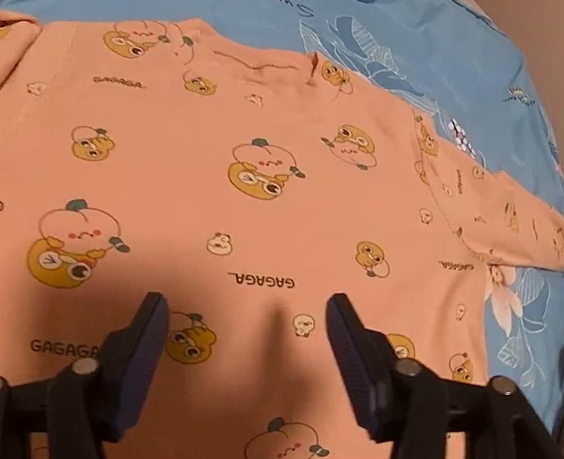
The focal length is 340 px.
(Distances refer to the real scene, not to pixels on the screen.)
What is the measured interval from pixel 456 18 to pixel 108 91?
58.6 centimetres

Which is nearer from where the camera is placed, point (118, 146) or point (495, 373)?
point (118, 146)

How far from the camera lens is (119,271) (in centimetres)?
13.9

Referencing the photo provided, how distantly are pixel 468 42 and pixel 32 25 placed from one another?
635 mm

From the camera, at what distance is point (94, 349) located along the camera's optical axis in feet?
0.390

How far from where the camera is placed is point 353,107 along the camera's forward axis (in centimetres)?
26.2

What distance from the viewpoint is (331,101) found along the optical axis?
253 millimetres

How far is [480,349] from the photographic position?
21.7cm

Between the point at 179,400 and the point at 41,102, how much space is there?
17.4cm

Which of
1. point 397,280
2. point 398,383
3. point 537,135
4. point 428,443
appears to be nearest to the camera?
point 428,443

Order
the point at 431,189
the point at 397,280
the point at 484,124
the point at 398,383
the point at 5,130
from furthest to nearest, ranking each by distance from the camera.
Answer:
the point at 484,124, the point at 431,189, the point at 397,280, the point at 5,130, the point at 398,383

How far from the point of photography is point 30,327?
0.359 feet

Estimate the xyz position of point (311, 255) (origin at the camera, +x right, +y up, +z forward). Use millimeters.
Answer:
(17, -14, 189)

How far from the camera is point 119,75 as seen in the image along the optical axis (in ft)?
0.602

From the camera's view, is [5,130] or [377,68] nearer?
[5,130]

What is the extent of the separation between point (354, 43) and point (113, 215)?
32.5cm

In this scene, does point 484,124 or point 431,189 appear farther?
point 484,124

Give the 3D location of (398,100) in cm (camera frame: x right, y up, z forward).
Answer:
(11.1, 11.9, 29.1)

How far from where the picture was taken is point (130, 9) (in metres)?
0.215

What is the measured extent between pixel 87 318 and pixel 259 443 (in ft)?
0.308

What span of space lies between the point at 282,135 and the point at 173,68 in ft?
0.290

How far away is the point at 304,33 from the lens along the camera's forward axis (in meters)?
0.300

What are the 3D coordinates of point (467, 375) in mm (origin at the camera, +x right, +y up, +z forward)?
(134, -103, 200)
